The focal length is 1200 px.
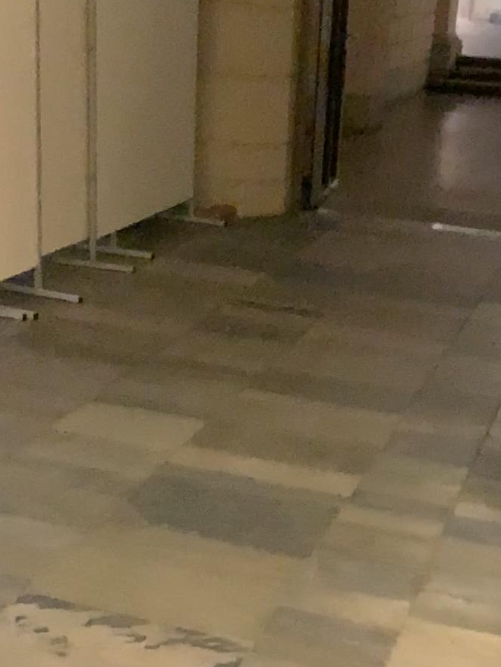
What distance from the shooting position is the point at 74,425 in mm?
3977

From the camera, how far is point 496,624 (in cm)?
291

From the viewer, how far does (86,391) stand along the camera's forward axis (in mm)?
4281

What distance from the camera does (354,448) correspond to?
3.90m

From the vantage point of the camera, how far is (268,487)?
358 centimetres

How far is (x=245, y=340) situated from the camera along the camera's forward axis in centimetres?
488

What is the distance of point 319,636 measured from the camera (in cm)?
283

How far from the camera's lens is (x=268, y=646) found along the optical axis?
2.78m

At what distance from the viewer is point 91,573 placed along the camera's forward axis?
3.05 metres
